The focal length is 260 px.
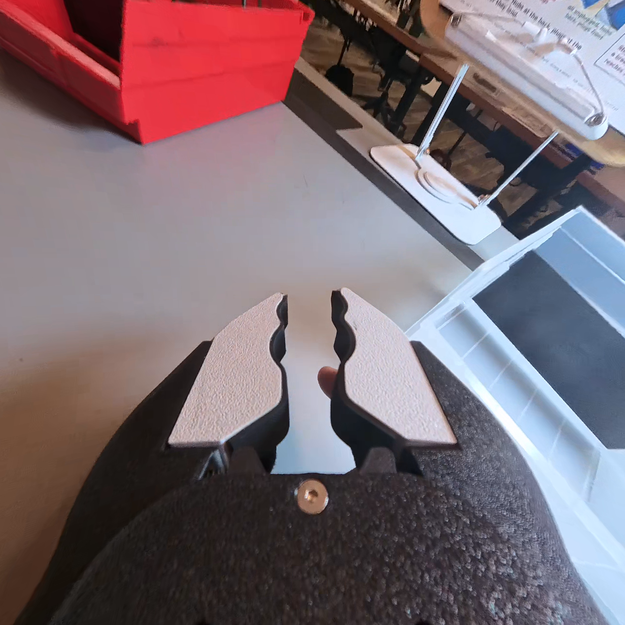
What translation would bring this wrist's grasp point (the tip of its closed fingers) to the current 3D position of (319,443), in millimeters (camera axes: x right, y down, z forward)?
(5, 94, 27)

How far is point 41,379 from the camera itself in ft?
0.458

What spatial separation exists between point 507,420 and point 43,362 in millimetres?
295

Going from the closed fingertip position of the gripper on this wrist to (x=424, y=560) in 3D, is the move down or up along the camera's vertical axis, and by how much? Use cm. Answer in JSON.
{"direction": "down", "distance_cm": 4.8}

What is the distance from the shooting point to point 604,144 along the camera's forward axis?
0.275 metres

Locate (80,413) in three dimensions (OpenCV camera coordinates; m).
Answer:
(-0.122, 0.053, 0.138)

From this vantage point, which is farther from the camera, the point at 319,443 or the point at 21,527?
the point at 319,443

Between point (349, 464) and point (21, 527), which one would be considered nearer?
point (21, 527)

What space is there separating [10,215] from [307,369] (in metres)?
0.230

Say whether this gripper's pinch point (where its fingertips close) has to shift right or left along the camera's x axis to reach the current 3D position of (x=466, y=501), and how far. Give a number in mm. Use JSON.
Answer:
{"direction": "right", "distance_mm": 31}

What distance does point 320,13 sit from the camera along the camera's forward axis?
1.528 metres

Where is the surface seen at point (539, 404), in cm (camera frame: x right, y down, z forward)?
(22.2, 9.0, 25.7)

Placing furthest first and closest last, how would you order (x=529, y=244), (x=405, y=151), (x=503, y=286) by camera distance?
(x=405, y=151) > (x=503, y=286) > (x=529, y=244)

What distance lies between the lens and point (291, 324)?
0.211 meters

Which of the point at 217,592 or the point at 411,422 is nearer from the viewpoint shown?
the point at 217,592

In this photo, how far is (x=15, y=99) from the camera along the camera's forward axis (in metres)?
0.232

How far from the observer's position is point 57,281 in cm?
16.7

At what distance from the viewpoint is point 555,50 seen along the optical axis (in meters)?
0.276

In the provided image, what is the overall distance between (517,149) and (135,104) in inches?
62.68

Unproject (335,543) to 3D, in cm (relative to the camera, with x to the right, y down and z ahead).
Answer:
(0.4, 3.9, 4.4)

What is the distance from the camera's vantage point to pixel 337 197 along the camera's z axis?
0.329 meters

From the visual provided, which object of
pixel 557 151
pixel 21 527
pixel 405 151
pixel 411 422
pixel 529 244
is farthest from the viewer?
pixel 557 151

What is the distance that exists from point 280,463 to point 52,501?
0.106 metres

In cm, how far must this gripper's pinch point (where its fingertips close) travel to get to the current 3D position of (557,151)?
157.3

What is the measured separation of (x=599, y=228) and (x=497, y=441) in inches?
15.03

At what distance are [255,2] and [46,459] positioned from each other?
1.785ft

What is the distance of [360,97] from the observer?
8.042 feet
